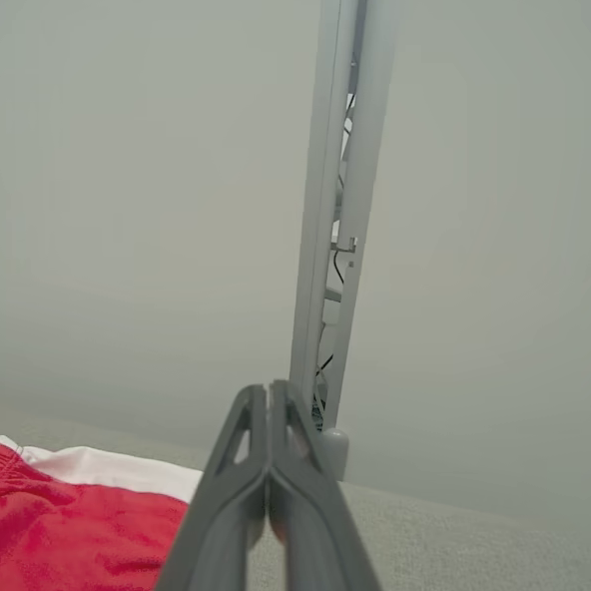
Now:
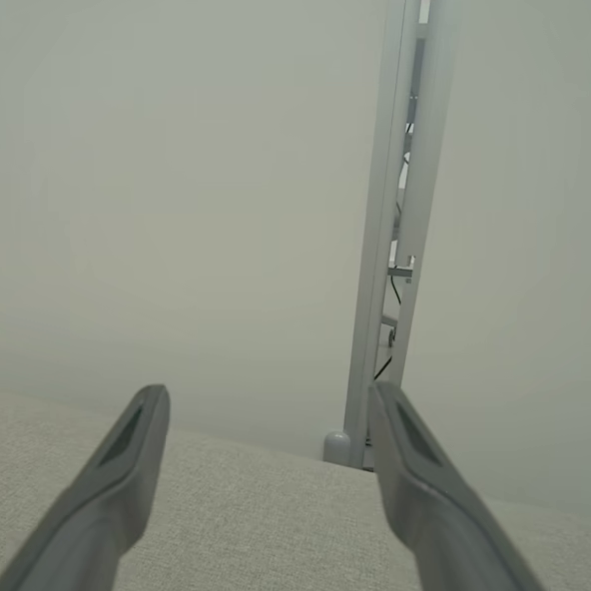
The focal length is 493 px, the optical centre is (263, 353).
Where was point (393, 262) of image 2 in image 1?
[336, 241]
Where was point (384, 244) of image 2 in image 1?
[326, 220]
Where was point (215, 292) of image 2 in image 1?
[146, 273]
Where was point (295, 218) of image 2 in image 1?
[230, 193]
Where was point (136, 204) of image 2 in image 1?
[58, 176]
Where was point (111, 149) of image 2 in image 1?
[28, 114]
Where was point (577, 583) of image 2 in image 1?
out of view
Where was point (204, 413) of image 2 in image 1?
[138, 403]
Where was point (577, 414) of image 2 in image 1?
[521, 403]
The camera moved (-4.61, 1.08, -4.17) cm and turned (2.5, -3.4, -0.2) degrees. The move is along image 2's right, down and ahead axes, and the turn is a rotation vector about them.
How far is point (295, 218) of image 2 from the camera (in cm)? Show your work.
Same point in image 1: (230, 193)
Lens distortion: small
Corrected for the turn = (230, 193) rotated by (-2.5, 3.4, 0.2) degrees = (260, 217)
Parallax in x = 260 - 295 = -35 px
Pixels from centre = 260 - 263 = -3 px
Depth = (focal length * move right - pixels from centre * move ahead) / parallax = (493 * (-4.61) - (-3) * (-4.17)) / (-35) = (-2272.73 - 12.51) / (-35) = -2285.24 / (-35) = 65.3 cm
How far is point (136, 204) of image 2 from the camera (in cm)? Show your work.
Same point in image 1: (58, 176)
Lens distortion: small
Corrected for the turn = (58, 176) rotated by (-2.5, 3.4, 0.2) degrees = (95, 203)
Parallax in x = 95 - 136 = -41 px
Pixels from centre = 95 - 263 = -168 px
Depth = (focal length * move right - pixels from centre * move ahead) / parallax = (493 * (-4.61) - (-168) * (-4.17)) / (-41) = (-2272.73 - 700.56) / (-41) = -2973.29 / (-41) = 72.5 cm
